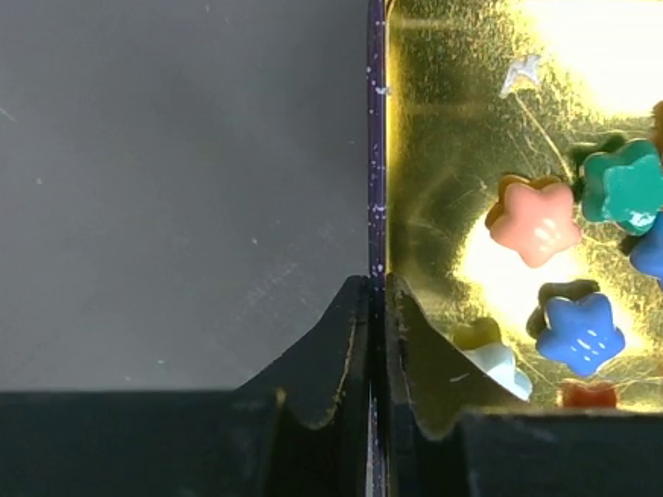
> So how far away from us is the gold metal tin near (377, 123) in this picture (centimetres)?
About 11.9 cm
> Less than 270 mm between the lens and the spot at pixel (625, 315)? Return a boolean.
True
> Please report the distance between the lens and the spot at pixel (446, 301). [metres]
About 0.180 m
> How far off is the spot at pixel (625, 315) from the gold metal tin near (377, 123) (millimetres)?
About 106 mm
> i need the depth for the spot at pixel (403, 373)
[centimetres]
About 8.7 cm
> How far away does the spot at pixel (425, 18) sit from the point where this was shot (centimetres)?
About 15.6 cm
